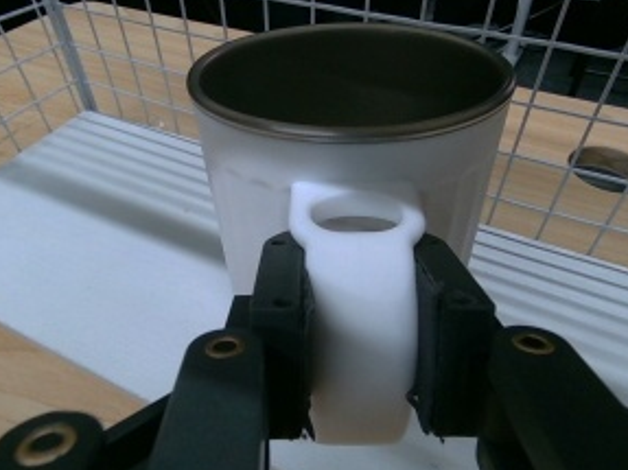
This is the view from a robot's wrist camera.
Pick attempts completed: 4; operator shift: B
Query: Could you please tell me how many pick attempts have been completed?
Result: 4 pick attempts
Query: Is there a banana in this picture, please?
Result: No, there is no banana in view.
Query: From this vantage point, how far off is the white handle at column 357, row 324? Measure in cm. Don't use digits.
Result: seven centimetres
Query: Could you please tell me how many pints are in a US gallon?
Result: There are 8 US pints in one US gallon.
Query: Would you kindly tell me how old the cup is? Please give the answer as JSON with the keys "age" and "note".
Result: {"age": null, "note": "The cup's age can't be determined from the photo."}
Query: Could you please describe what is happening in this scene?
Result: A black two-fingered gripper is closed around the white handle of a cup with a dark interior. Behind the cup there is a white wire grid, and a flat white surface and light wood can be seen around it.
